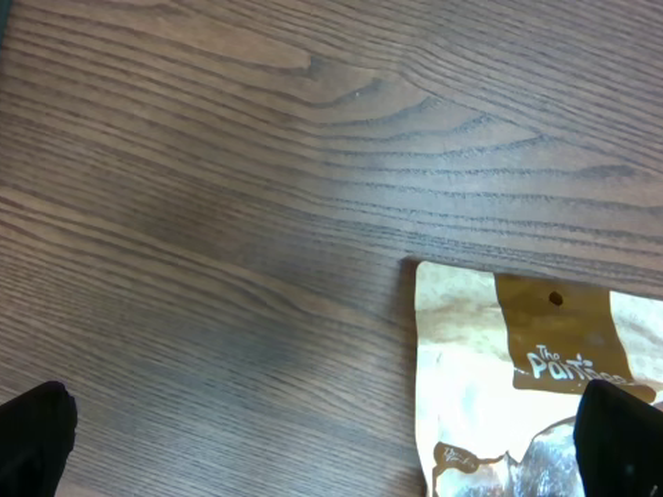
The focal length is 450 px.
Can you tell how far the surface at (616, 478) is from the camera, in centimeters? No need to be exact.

8

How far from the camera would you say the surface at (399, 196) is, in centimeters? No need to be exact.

25

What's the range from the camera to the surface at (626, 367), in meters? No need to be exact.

0.24

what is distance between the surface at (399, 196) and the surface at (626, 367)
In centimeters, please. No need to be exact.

15

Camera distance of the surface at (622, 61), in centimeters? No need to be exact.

25

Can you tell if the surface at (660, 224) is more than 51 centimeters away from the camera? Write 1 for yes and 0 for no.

0

